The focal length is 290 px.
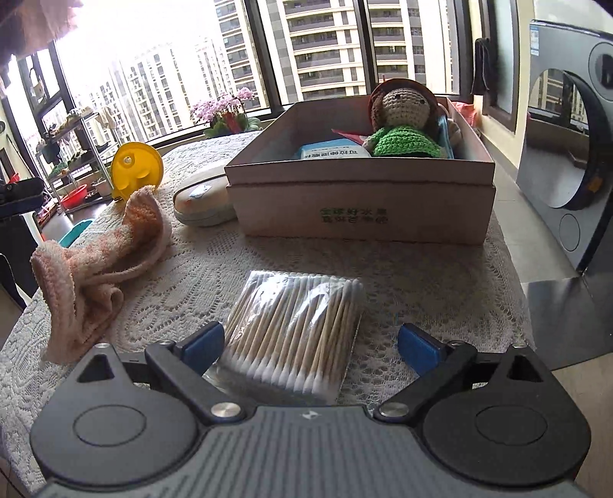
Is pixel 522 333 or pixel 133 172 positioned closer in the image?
pixel 522 333

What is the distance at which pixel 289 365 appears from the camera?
112mm

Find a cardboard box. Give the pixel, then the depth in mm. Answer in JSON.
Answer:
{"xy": [364, 207], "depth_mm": 200}

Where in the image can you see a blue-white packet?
[333,151]

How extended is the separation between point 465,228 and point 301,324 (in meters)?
0.143

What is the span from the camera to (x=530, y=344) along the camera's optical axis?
13.2 cm

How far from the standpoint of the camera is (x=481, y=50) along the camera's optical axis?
1.098 metres

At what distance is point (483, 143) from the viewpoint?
4.815 feet

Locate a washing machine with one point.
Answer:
[567, 165]

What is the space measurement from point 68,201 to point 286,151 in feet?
9.825

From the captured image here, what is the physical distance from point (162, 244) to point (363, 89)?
1.936 metres

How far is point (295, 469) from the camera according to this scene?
0.041 m

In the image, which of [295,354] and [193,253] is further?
[193,253]

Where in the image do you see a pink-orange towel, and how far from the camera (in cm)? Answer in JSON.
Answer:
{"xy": [96, 261], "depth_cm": 20.6}

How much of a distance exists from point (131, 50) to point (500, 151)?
9.204ft

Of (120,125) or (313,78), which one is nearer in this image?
(313,78)

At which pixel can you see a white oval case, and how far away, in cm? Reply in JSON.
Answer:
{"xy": [203, 203], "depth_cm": 25.4}

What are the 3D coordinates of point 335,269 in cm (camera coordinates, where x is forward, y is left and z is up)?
(20.5, -1.8, -0.8)

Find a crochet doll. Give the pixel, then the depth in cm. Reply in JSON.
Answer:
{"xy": [402, 123], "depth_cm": 24.6}

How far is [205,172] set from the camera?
28.3cm

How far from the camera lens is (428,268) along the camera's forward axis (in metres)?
0.189

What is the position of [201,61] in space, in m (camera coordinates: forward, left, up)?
(1.659, 0.818, 1.482)

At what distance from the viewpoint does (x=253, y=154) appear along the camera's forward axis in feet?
0.806
